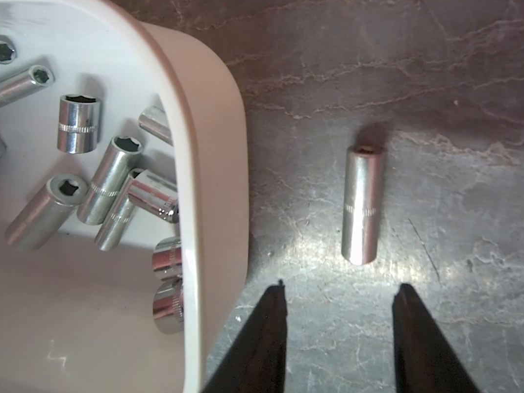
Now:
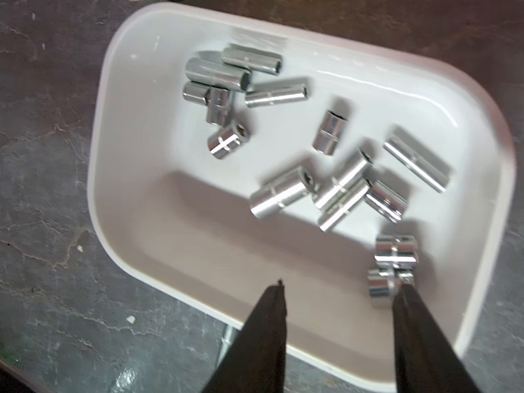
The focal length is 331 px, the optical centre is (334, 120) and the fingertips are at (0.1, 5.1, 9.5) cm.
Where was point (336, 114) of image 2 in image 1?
[81, 98]
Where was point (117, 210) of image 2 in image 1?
out of view
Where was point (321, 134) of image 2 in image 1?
[61, 128]
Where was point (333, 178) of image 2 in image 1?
[91, 180]
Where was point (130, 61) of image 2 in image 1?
out of view
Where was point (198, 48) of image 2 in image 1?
out of view
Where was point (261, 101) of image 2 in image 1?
out of view
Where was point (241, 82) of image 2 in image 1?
out of view
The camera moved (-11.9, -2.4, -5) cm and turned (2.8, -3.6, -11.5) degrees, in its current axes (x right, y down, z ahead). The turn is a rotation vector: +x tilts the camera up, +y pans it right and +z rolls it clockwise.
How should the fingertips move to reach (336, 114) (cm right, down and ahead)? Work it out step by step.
In image 1: (81, 98)
Lens distortion: small
With the camera's turn undone = (81, 98) rotated by (-2.8, 3.6, 11.5) degrees = (121, 69)
Disparity in x = 121 - 336 = -215 px
Pixels from centre = 121 - 334 = -213 px
Depth = (focal length * move right - pixels from centre * move ahead) / disparity = (331 * (-11.9) - (-213) * (-5)) / (-215) = (-3938.9 - 1065) / (-215) = -5003.9 / (-215) = 23.3 cm
Right of the camera = (x - centre x) * depth / focal length = (336 - 334) * 23.3 / 331 = 0.1 cm
Down from the camera = (y - centre y) * depth / focal length = (114 - 120) * 23.3 / 331 = -0.4 cm
Offset = (right, down, depth) - fingertips = (0.1, -0.4, 23.3) - (0.1, 5.1, 9.5) = (0.0, -5.5, 13.8) cm
Between the fingers? no
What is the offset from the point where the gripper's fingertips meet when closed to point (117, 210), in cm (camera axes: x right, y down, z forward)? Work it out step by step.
In image 1: out of view, so can't triangulate
Estimated depth ~ 24.0 cm
Right of the camera ~ -15.7 cm
Down from the camera ~ 6.2 cm
Offset = (right, down, depth) - fingertips = (-15.7, 6.2, 24.0) - (0.1, 5.1, 9.5) = (-15.8, 1.1, 14.5) cm
Between the fingers? no
